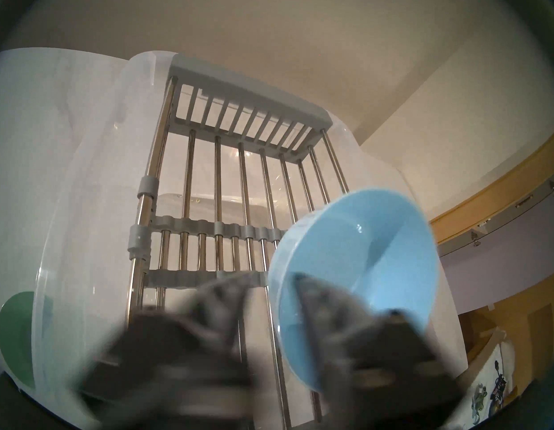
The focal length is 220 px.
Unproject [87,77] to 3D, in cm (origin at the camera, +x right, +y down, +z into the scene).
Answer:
(-45.7, -33.3, 40.4)

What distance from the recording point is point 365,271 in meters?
0.184

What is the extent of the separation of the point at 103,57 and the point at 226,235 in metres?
0.661

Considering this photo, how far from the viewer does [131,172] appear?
36.3 cm

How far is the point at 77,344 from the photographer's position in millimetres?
196

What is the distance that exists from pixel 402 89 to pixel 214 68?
106.3 centimetres

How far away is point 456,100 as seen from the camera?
77.0 centimetres

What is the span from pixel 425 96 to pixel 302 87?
0.583m

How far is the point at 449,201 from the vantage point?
822 millimetres

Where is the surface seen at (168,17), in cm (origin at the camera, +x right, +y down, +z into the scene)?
(-37.2, -68.2, 59.9)

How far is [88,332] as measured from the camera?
0.735ft

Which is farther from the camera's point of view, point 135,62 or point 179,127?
point 179,127

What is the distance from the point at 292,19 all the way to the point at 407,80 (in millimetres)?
601

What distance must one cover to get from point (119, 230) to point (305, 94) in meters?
0.927

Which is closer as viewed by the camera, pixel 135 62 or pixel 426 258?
pixel 426 258

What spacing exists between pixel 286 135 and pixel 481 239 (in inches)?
69.71

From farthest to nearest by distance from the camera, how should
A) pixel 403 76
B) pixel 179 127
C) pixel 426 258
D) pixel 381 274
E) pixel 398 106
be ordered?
pixel 398 106, pixel 403 76, pixel 179 127, pixel 381 274, pixel 426 258

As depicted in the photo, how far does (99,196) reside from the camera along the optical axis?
0.314 meters

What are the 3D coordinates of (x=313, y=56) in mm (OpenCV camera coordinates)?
(148, -629, 790)

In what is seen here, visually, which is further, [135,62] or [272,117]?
[272,117]

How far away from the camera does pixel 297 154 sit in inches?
13.51

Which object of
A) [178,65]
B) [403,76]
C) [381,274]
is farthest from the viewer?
[403,76]

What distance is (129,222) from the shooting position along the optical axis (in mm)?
322
